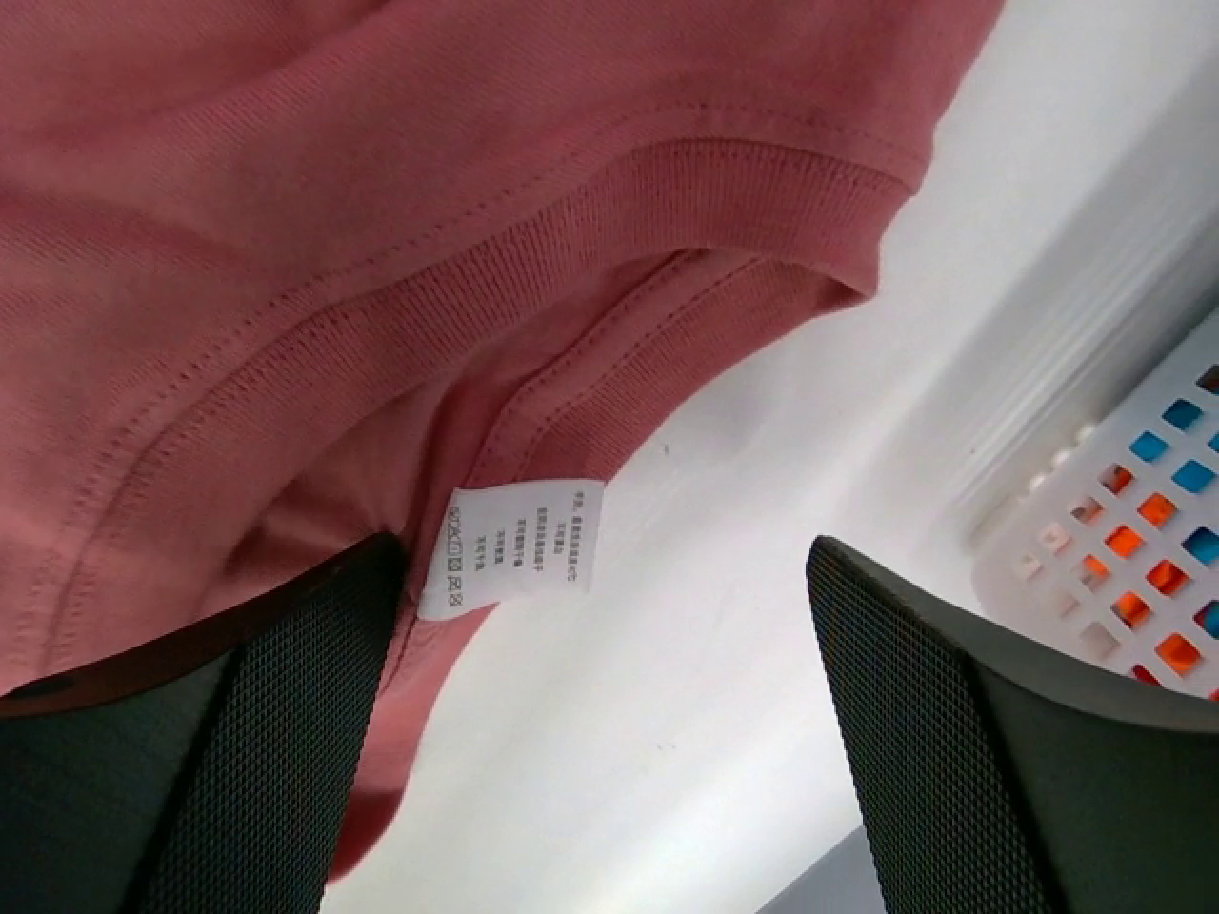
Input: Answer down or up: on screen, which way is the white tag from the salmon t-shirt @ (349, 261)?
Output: down
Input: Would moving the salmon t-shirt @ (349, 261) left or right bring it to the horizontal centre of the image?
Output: right
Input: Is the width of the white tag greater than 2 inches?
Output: no
